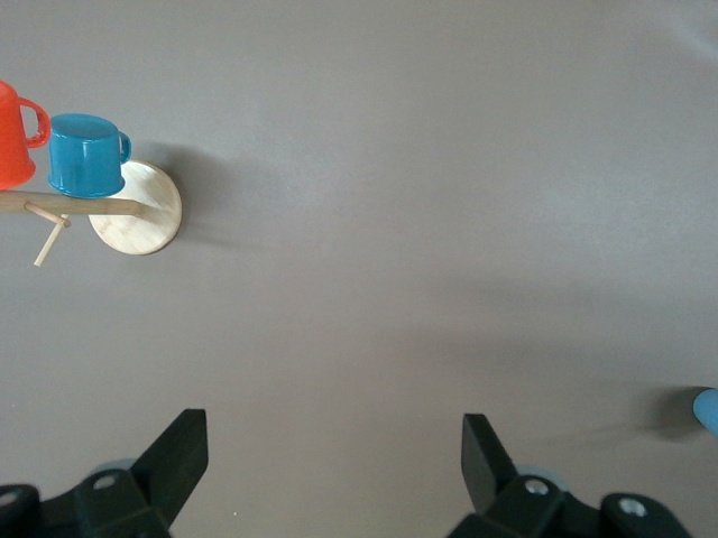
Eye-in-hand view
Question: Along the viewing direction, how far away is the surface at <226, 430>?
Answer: Close to 647 millimetres.

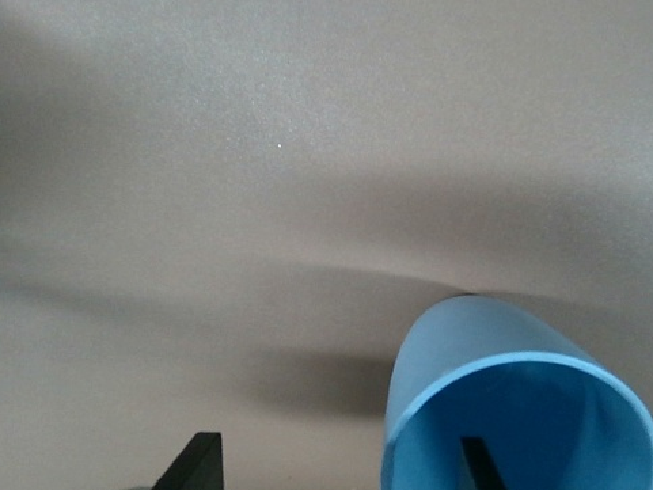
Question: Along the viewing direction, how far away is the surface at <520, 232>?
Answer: Close to 229 millimetres.

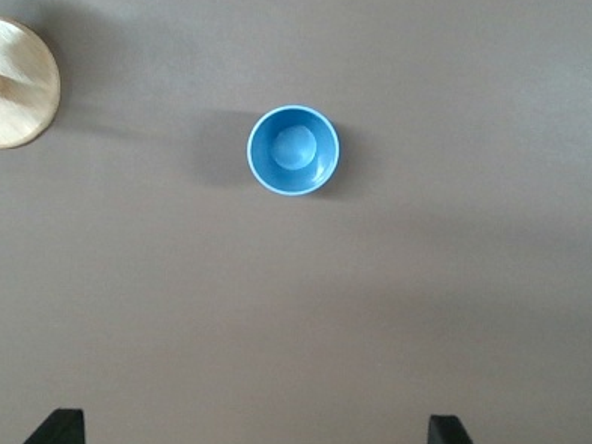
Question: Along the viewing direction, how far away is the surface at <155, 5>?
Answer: Close to 583 millimetres.

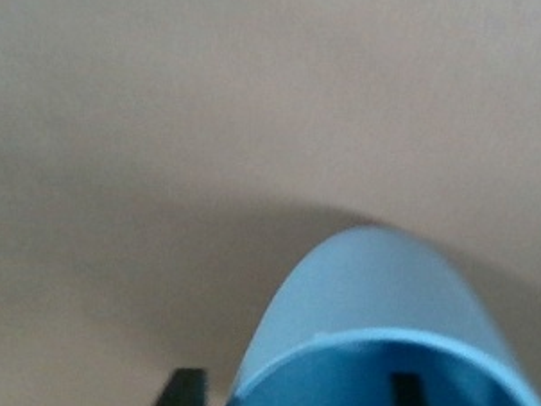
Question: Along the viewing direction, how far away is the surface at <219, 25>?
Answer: Close to 225 millimetres.

